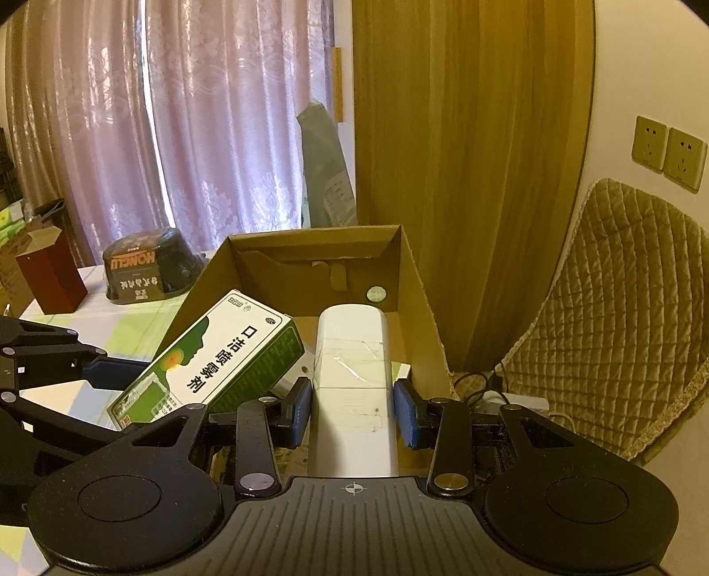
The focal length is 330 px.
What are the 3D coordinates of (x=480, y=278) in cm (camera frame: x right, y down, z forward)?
(29.0, -6.4, 71.6)

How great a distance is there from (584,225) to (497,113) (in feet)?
0.869

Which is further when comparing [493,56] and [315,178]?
[493,56]

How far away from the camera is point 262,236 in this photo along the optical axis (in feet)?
1.204

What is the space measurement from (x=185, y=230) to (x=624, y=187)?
1617 millimetres

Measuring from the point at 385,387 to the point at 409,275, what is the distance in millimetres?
199

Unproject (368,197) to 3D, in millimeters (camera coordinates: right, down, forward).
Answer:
(28, -199, 582)

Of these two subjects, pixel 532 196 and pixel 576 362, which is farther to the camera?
pixel 532 196

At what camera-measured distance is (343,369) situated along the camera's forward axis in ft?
0.484

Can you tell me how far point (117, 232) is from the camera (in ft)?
4.361

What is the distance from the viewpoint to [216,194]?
4.361ft

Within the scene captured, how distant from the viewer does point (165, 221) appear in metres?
1.345

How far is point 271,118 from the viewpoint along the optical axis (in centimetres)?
115.4

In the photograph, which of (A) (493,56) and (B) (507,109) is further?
(B) (507,109)

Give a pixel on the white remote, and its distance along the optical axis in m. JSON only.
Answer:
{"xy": [352, 380], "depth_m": 0.144}

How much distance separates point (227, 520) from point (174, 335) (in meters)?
0.236

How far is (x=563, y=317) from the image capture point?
1.923ft

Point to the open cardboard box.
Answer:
[412,284]

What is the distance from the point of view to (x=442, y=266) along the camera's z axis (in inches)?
27.05
